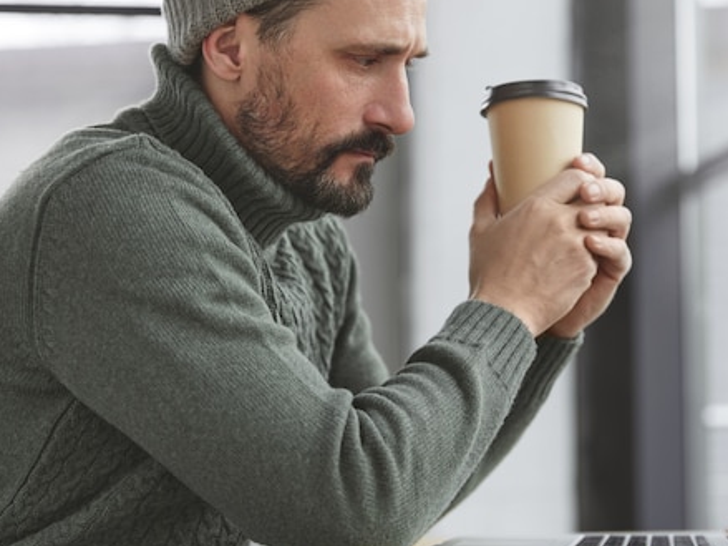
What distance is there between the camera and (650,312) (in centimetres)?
235

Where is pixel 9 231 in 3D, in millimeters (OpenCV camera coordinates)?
(-280, -33, 1034)

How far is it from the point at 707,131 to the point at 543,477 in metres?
0.73

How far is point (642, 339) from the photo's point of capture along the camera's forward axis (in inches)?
92.3

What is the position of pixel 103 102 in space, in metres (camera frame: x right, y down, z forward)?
(-0.50, -0.33, 2.54)

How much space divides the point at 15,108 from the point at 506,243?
1.66 meters

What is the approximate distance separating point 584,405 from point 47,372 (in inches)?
61.7

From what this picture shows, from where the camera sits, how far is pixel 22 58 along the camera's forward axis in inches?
99.0

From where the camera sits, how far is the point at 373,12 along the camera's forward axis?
3.79ft

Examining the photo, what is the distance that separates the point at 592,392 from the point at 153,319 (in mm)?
1612

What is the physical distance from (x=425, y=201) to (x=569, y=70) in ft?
1.27

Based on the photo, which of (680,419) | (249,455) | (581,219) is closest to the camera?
(249,455)

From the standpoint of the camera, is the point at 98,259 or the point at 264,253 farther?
the point at 264,253

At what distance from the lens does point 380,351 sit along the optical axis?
8.16 feet

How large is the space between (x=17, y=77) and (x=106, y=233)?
5.41ft

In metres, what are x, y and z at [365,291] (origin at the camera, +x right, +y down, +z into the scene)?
(0.00, 0.03, 2.48)

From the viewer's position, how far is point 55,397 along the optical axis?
1029 millimetres

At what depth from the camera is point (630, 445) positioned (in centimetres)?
236

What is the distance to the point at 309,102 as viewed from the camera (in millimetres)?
1165

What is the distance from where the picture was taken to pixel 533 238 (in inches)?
41.7

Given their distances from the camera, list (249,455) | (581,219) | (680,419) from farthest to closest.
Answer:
1. (680,419)
2. (581,219)
3. (249,455)

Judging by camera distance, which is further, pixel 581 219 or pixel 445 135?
pixel 445 135

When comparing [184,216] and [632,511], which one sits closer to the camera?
[184,216]
